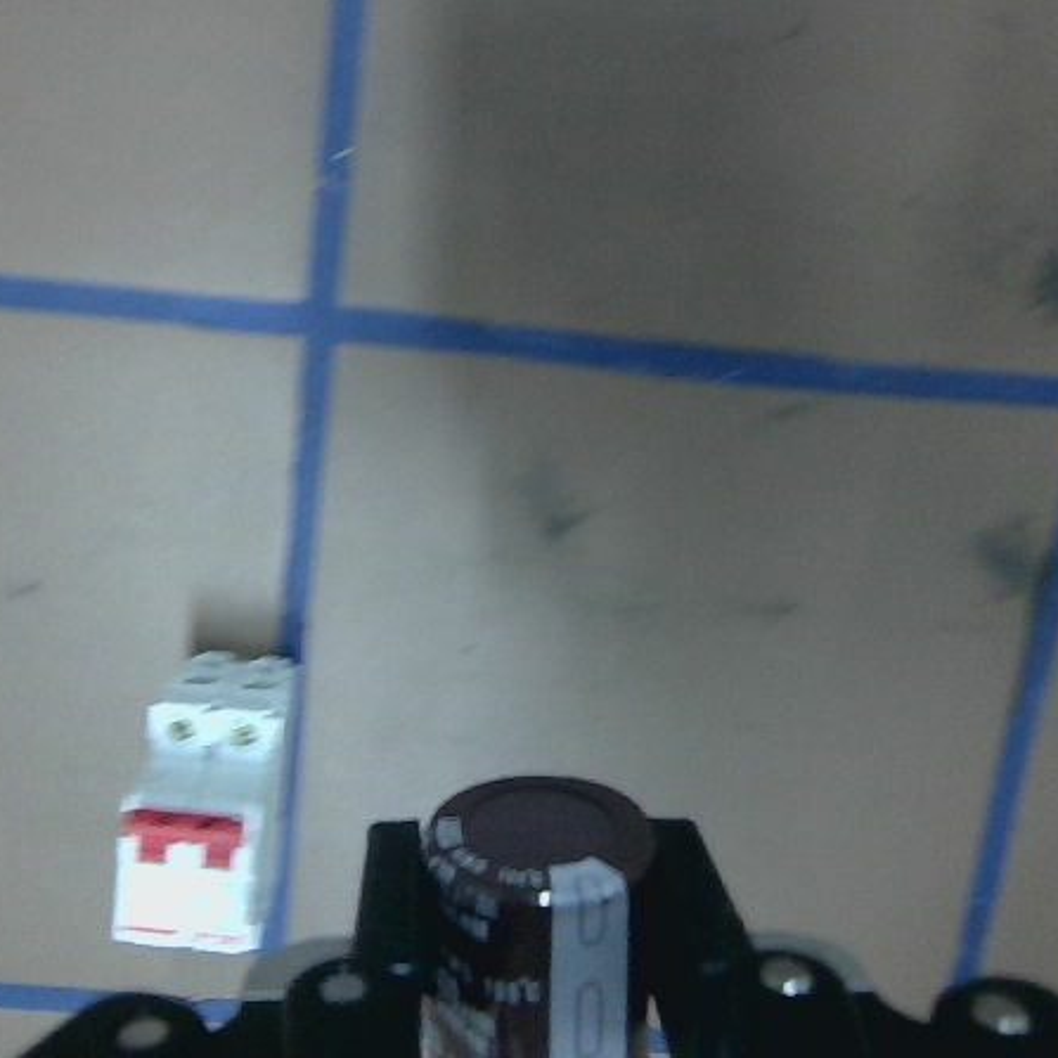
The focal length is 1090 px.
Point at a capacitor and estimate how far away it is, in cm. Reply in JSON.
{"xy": [536, 857], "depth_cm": 13.2}
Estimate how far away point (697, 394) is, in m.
0.33
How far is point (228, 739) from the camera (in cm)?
31.2
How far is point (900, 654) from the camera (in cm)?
34.8
